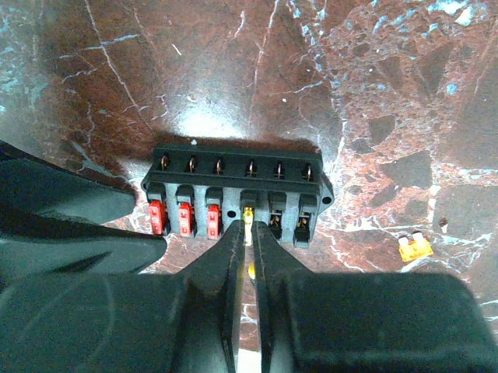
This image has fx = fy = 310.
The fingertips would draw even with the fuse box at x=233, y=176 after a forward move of 0.024 m.
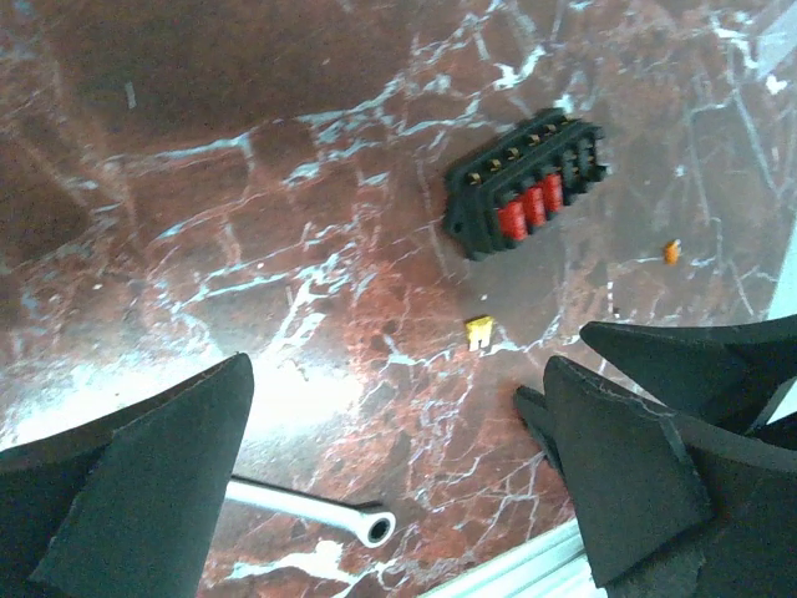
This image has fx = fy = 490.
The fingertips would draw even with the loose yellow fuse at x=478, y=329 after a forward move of 0.090 m.
